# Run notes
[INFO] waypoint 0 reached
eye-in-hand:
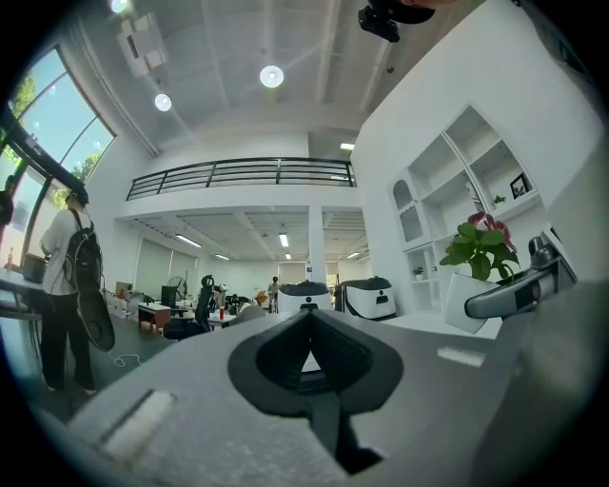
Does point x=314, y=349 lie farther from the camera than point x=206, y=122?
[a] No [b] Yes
a
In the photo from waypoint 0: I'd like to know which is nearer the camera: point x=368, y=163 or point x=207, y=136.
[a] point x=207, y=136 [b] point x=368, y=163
b
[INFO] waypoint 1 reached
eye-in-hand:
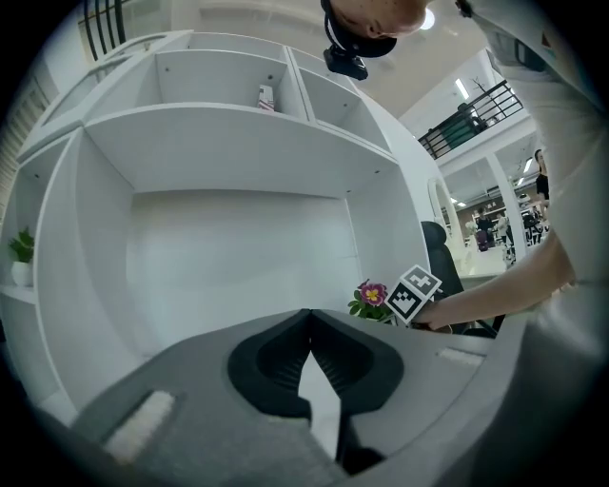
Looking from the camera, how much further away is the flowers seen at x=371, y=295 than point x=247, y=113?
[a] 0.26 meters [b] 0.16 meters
b
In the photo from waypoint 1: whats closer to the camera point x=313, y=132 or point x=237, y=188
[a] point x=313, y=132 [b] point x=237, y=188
a
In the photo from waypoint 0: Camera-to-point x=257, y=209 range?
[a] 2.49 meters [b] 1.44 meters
a
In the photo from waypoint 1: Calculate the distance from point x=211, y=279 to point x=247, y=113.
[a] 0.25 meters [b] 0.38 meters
b
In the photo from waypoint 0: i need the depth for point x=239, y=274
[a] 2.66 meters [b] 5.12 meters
b
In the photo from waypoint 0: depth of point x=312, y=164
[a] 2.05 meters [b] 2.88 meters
b
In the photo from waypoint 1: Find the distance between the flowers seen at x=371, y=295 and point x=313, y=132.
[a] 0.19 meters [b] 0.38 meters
b
